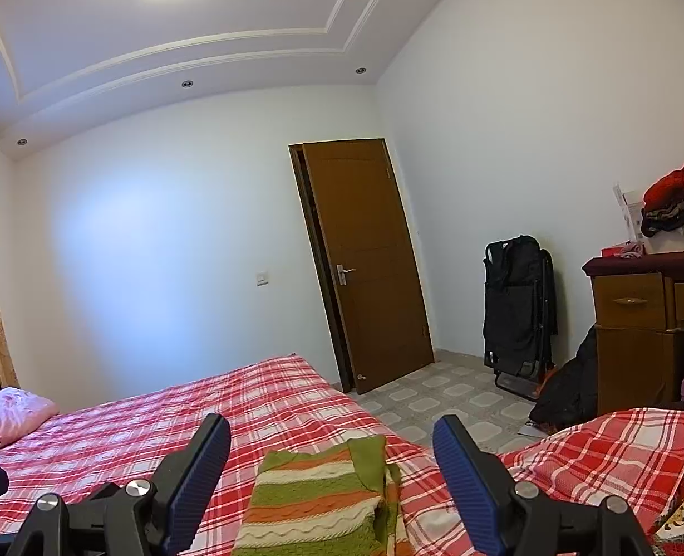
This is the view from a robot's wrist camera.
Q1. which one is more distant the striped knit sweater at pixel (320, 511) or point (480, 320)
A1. Point (480, 320)

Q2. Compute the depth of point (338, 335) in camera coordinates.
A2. 2.59 metres

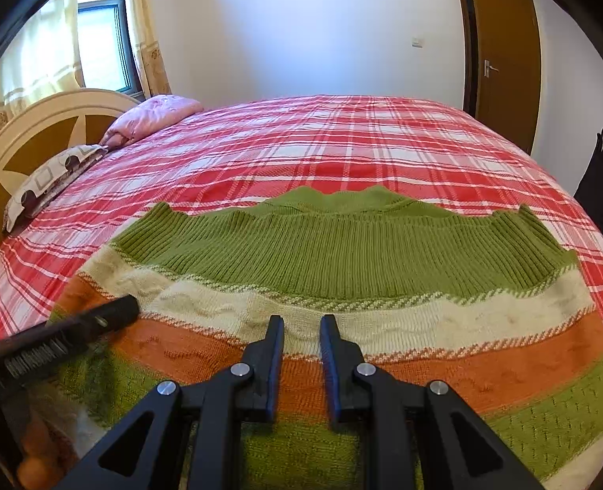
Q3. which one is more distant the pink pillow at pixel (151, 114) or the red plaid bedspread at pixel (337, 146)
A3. The pink pillow

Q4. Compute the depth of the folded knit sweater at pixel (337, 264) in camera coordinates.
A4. 0.16 metres

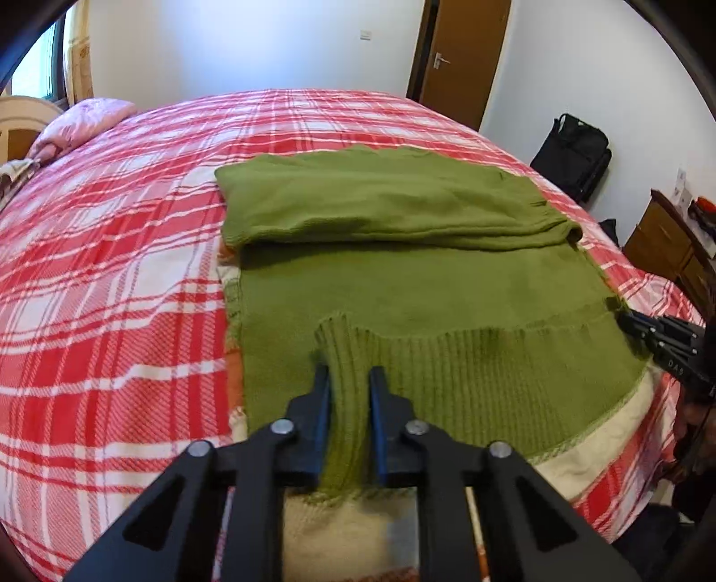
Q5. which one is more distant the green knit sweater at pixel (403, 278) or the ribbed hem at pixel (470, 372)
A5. The green knit sweater

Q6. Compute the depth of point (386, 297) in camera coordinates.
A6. 0.16 metres

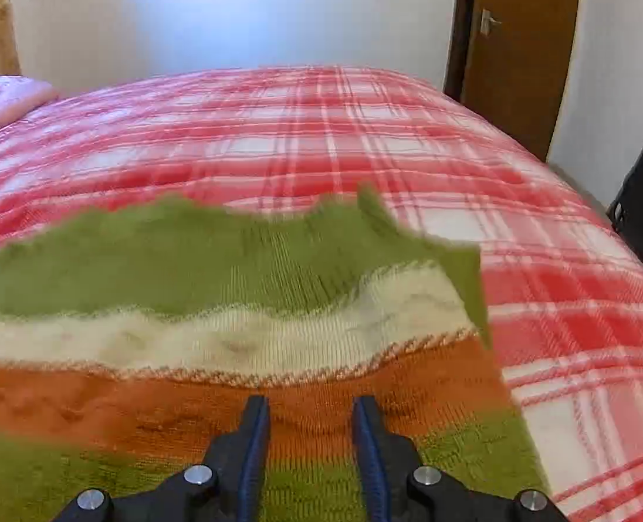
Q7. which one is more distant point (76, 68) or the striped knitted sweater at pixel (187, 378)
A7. Point (76, 68)

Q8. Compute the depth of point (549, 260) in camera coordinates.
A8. 0.22 metres

